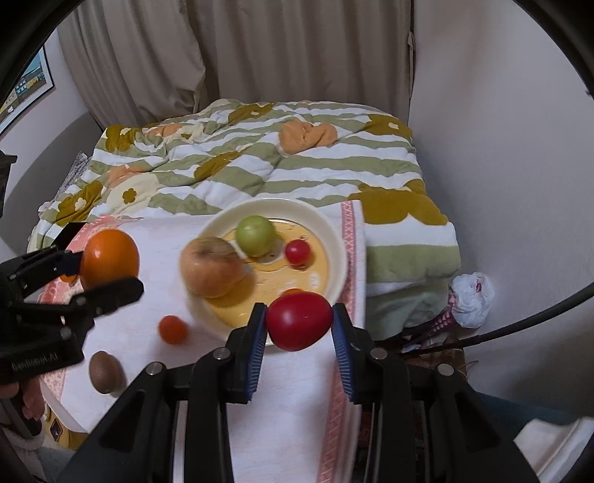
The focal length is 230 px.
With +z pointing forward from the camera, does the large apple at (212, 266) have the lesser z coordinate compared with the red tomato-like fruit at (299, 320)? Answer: No
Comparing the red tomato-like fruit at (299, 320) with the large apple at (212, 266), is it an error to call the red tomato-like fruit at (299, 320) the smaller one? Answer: No
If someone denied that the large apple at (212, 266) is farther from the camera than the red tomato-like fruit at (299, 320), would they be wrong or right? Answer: Wrong
